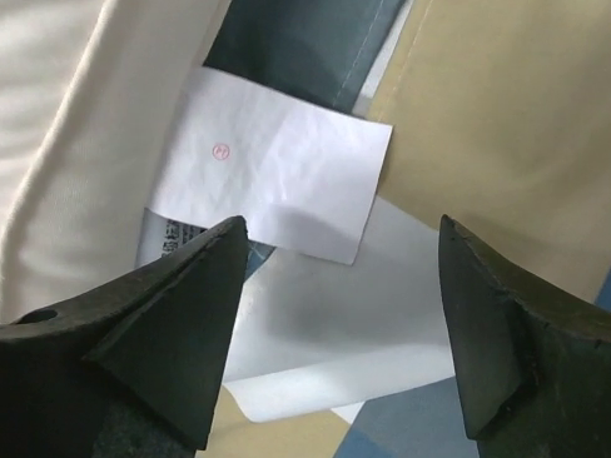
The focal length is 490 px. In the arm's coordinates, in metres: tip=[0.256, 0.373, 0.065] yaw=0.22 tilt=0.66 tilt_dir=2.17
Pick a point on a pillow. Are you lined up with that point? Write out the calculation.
Pillow: pixel (49, 35)
Where the gripper would land, going straight down: (367, 200)
Error right in the image ≈ -0.074 m
Error up in the image ≈ 0.058 m
Image right, in the arm's axes = (cos(yaw), sin(yaw)) = (cos(0.22), sin(0.22)) = (0.976, 0.218)
Image up, in the arm's axes = (-sin(yaw), cos(yaw)) = (-0.218, 0.976)
Move = error right × image right + error up × image up = -0.074 × (0.976, 0.218) + 0.058 × (-0.218, 0.976) = (-0.085, 0.040) m
New position = tip + move = (0.256, 0.373) + (-0.085, 0.040) = (0.171, 0.413) m
Distance to move = √((-0.085)² + 0.040²) = 0.094 m
Lined up (within 0.02 m)? 0.094 ≥ 0.02, so no
